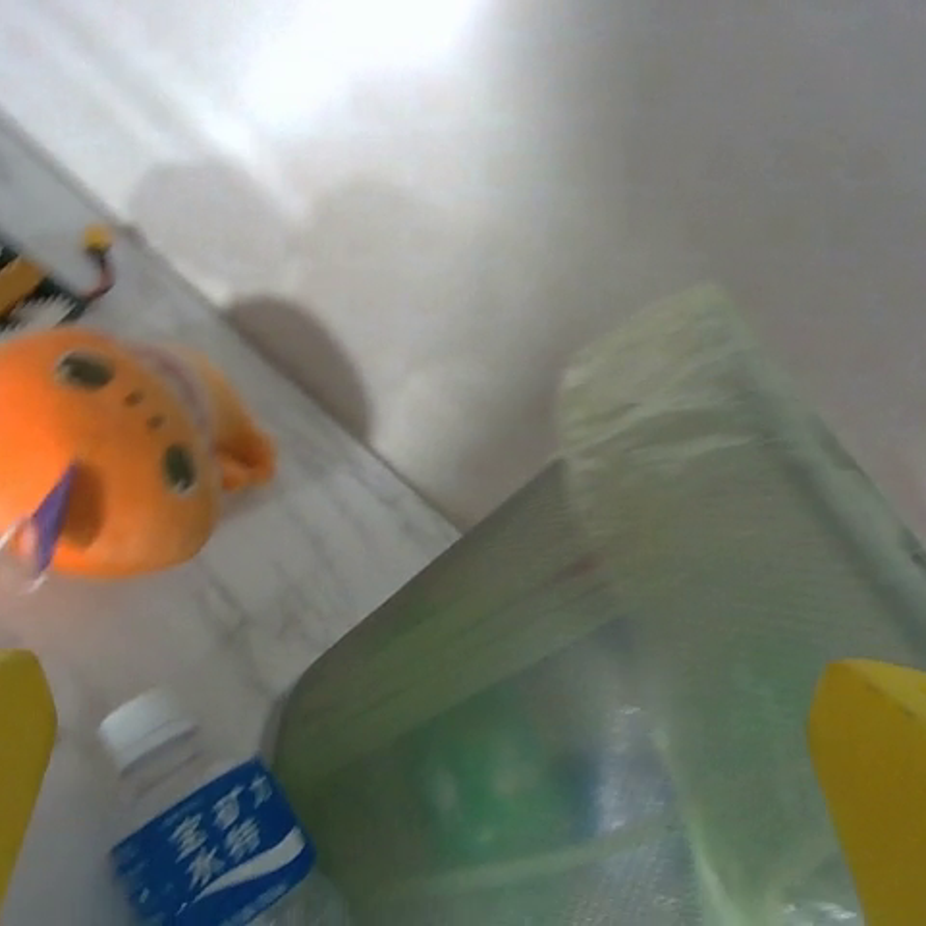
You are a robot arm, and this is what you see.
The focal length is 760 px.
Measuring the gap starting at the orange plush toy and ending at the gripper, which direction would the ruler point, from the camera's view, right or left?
right

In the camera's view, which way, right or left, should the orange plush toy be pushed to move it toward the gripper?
right

